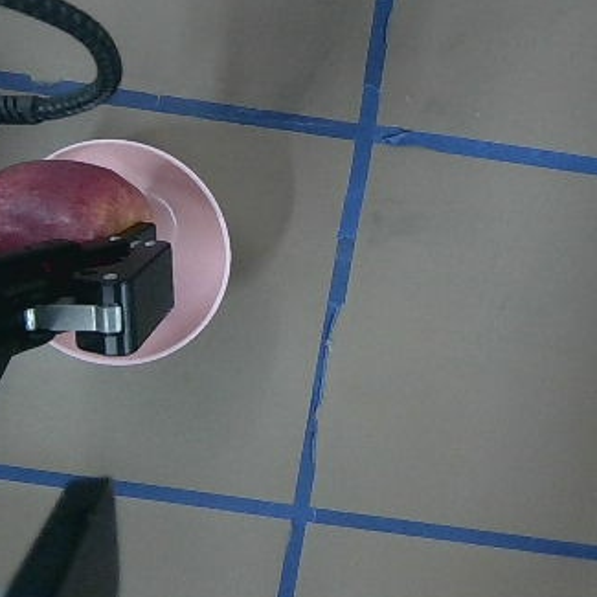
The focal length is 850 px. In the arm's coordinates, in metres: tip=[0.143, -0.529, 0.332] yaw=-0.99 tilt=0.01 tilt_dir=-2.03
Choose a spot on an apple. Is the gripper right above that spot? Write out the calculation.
Apple: pixel (39, 201)
Where the gripper would land: (329, 221)
Offset right in the image ≈ -0.118 m
Offset up in the image ≈ 0.035 m
Image right, in the arm's axes = (cos(yaw), sin(yaw)) = (cos(-0.99), sin(-0.99)) = (0.549, -0.836)
Image up, in the arm's axes = (-sin(yaw), cos(yaw)) = (0.836, 0.549)
Move = offset right × image right + offset up × image up = -0.118 × (0.549, -0.836) + 0.035 × (0.836, 0.549) = (-0.036, 0.118) m
New position = tip + move = (0.143, -0.529) + (-0.036, 0.118) = (0.107, -0.411) m
Distance to move = √((-0.036)² + 0.118²) = 0.123 m
Lined up (within 0.02 m)? 0.123 ≥ 0.02, so no
